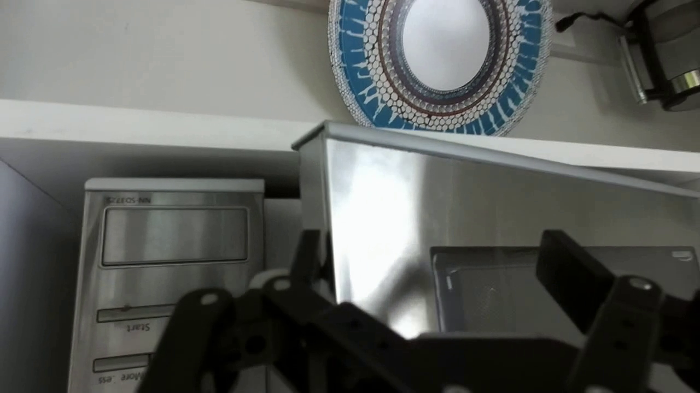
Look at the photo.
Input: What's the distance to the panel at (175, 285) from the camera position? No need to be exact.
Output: 20 cm.
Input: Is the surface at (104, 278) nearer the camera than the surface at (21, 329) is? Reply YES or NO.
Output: YES.
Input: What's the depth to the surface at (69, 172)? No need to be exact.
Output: 23 cm.
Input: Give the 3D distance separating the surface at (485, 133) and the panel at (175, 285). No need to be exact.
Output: 66 cm.
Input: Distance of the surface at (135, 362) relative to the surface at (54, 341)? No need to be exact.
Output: 15 cm.
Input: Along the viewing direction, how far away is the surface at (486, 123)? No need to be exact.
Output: 74 cm.
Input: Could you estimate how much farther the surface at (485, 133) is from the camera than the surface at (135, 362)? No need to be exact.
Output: 56 cm.
